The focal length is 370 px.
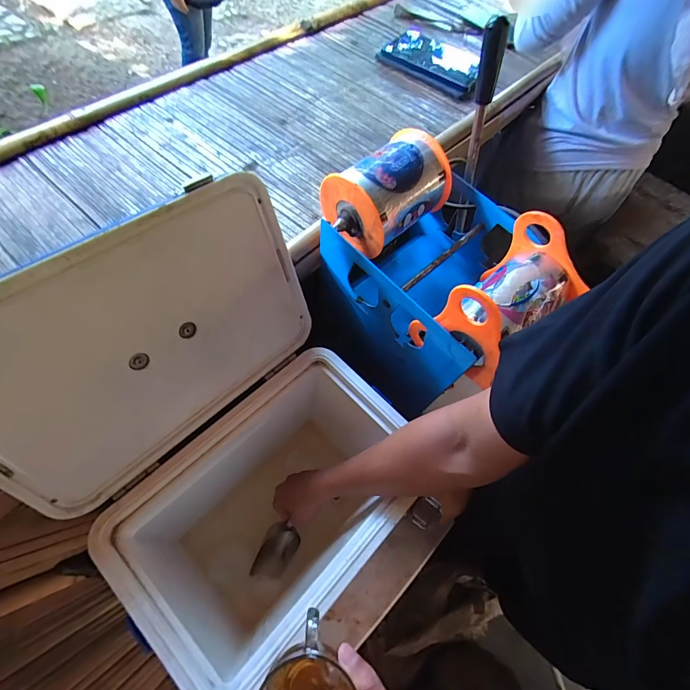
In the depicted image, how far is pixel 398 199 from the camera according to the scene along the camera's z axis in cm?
45.9

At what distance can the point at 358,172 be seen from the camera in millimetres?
450

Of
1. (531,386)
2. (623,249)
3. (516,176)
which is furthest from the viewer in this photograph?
(623,249)

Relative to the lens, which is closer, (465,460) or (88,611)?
(465,460)

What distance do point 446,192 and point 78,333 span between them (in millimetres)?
475

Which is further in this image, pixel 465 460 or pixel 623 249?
pixel 623 249

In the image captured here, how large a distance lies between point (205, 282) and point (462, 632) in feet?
3.680

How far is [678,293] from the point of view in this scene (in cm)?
19.2

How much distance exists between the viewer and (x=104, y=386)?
0.374 metres

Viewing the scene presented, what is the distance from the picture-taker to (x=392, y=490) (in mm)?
434

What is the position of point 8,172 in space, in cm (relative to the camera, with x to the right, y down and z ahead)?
(-52.5, -27.0, 57.3)

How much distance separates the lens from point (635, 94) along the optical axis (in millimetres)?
744

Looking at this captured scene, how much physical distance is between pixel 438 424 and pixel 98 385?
348 mm

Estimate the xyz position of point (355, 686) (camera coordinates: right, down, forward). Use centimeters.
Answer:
(0.8, 25.4, 27.4)

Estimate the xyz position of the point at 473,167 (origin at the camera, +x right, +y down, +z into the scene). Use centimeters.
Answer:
(18.3, -25.1, 52.1)

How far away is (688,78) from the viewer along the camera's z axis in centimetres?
63.8

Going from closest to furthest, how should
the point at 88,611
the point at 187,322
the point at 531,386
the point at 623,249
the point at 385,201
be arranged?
the point at 531,386
the point at 187,322
the point at 385,201
the point at 88,611
the point at 623,249

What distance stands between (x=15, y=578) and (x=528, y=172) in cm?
122.1

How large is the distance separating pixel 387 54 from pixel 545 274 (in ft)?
2.269

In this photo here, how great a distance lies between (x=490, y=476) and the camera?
14.09 inches

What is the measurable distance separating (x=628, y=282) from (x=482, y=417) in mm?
151

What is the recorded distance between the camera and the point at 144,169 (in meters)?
0.595

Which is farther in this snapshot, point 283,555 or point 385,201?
point 283,555
